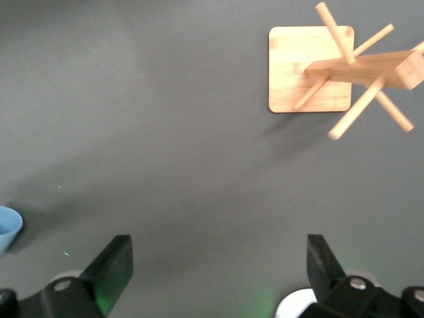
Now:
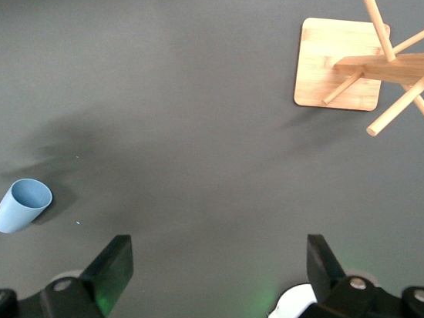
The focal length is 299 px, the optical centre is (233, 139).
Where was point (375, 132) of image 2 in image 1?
[336, 136]
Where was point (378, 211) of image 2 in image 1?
[365, 208]
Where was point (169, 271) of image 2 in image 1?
[164, 292]
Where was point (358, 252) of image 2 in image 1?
[351, 251]
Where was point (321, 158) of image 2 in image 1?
[302, 162]
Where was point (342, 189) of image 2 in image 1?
[327, 190]
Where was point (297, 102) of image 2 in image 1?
[272, 109]
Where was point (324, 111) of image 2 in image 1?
[300, 116]
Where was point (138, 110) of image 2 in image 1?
[116, 134]
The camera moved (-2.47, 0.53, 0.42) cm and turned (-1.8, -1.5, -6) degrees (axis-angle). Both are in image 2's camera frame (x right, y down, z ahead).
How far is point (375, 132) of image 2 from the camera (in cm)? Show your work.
In image 1: (336, 136)
Lens distortion: small
Without the rotation = (336, 136) rotated by (1.8, 1.5, 6) degrees = (345, 138)
Shift in x = 345 - 375 = -30 px
Pixels from centre = 345 - 233 = 112 px
Depth = (focal length × move right - pixels from centre × move ahead) / shift = (299 × (-2.47) - 112 × 0.42) / (-30) = (-738.53 - 47.04) / (-30) = -785.57 / (-30) = 26.2 cm
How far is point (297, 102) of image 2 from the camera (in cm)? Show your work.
In image 1: (272, 109)
Lens distortion: small
Without the rotation = (272, 109) rotated by (1.8, 1.5, 6) degrees = (284, 104)
Shift in x = 284 - 297 = -13 px
Pixels from centre = 284 - 233 = 51 px
Depth = (focal length × move right - pixels from centre × move ahead) / shift = (299 × (-2.47) - 51 × 0.42) / (-13) = (-738.53 - 21.42) / (-13) = -759.95 / (-13) = 58.5 cm
